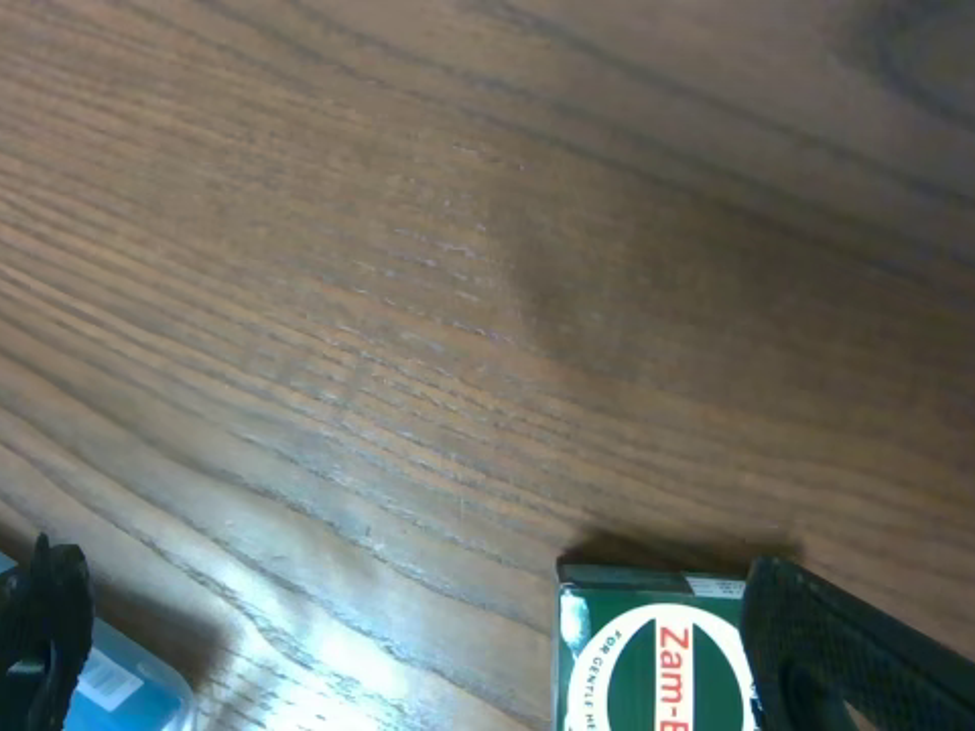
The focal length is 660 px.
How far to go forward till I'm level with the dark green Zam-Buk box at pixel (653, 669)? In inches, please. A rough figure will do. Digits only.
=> 2
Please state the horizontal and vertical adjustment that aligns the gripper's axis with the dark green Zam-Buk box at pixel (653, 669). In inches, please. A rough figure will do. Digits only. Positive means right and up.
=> 3, -3
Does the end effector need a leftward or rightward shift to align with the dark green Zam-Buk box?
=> right
